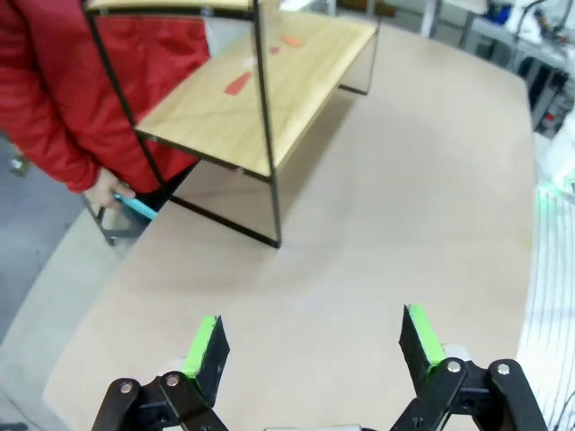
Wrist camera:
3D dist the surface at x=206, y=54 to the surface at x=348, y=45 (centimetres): 35.9
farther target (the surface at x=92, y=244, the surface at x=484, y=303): surface at x=92, y=244
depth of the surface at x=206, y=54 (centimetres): 66.0
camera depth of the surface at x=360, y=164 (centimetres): 54.3
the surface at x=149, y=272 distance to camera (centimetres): 44.4
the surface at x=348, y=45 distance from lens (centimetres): 46.6
